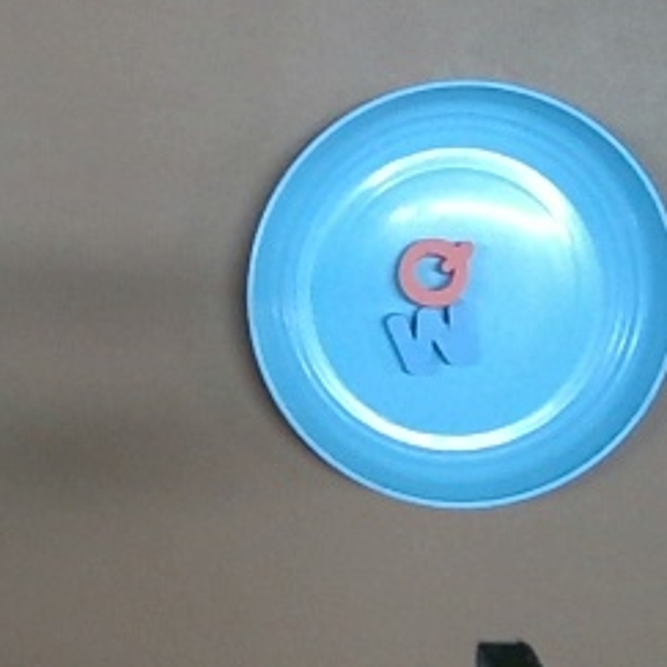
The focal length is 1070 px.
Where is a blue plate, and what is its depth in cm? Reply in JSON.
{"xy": [465, 270], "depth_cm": 50.0}
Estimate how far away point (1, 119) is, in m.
0.52
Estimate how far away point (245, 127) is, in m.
0.51
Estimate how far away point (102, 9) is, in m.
0.51
